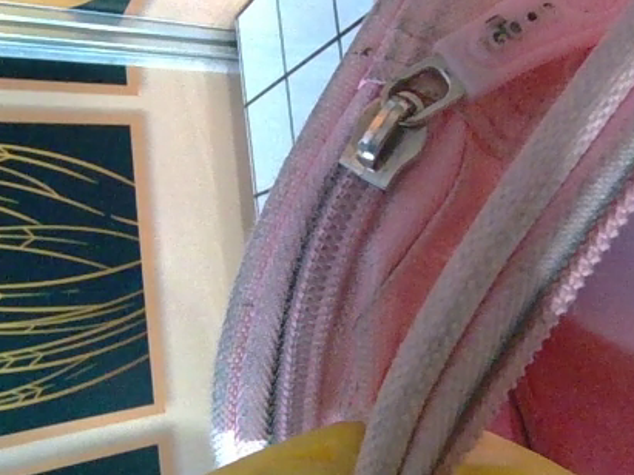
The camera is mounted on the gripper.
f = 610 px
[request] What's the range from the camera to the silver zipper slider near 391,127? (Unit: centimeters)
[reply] 8.6 centimeters.
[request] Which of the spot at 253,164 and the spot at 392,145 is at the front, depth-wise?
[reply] The spot at 392,145.
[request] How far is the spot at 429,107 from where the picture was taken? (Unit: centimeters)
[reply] 8.5 centimeters.
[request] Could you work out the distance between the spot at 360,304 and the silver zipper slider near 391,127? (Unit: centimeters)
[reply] 2.7 centimeters.
